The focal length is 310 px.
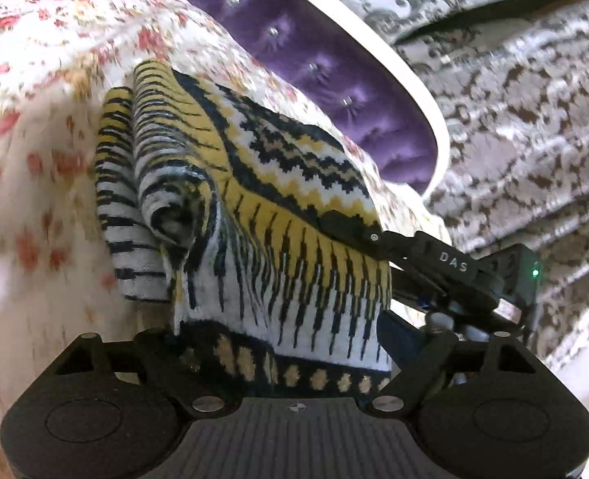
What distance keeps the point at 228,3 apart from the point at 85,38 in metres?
0.299

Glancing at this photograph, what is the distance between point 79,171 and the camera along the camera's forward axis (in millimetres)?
122

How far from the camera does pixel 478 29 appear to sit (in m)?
0.400

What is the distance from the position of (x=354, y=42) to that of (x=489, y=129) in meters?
0.408

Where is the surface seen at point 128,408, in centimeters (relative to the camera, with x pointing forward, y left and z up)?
(5.2, 3.6, -3.7)

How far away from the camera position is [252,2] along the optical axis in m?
0.364

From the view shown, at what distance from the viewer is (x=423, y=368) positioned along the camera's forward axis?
7.1 cm

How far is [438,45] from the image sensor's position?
0.431m

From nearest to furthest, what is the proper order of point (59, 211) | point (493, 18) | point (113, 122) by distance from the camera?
point (59, 211) → point (113, 122) → point (493, 18)

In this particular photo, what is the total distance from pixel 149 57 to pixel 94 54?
2.77 inches

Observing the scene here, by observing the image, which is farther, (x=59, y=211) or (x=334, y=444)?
(x=59, y=211)

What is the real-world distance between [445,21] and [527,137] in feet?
1.158

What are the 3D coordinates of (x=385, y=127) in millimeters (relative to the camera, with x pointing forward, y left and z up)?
(562, -181, 225)

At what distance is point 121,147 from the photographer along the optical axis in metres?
0.133

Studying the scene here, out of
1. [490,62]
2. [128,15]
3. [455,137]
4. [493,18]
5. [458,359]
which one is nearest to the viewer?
[458,359]

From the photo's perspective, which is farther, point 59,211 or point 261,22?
point 261,22

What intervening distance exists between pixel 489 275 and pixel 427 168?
1.935ft

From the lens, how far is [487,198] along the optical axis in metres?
0.762

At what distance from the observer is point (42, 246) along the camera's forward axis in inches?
3.89

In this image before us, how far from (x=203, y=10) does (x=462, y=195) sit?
766 millimetres

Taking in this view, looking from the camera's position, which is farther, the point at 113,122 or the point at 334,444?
the point at 113,122

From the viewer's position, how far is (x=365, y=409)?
0.194 ft

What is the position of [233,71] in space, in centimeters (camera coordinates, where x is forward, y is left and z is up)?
(31.3, 7.2, 19.7)
